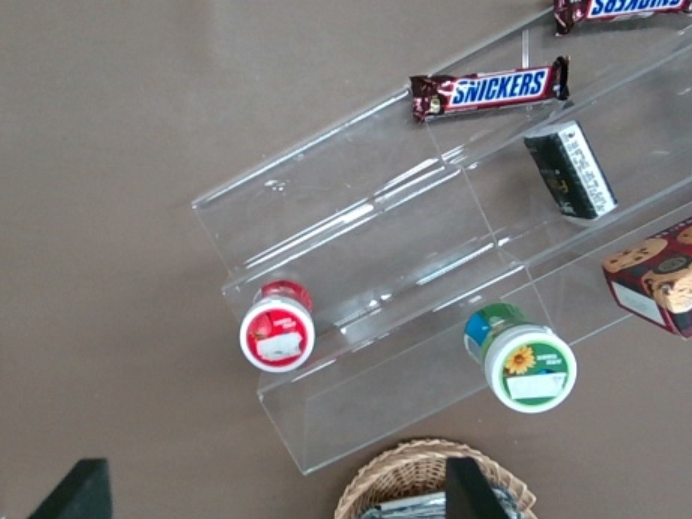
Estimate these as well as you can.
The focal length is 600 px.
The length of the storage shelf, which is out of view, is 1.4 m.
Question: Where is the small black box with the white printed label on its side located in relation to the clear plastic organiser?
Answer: The small black box is on the clear plastic organiser.

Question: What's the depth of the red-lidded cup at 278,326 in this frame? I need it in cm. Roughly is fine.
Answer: About 40 centimeters

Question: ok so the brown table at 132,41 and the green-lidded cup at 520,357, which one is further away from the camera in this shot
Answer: The brown table

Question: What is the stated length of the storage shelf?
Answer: The stated length of the storage shelf is 1.4 m.

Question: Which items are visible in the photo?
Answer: The photo shows a clear plastic tray, two Snickers bars, a small black box, a box with cookies pictured on it, two white cups with red and green labels, a wicker basket with a silvery item inside, and dark gripper fingers.

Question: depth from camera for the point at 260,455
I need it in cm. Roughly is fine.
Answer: About 61 centimeters

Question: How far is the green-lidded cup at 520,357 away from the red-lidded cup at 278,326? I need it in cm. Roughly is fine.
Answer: About 15 centimeters

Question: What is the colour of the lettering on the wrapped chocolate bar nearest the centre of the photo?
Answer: Blue

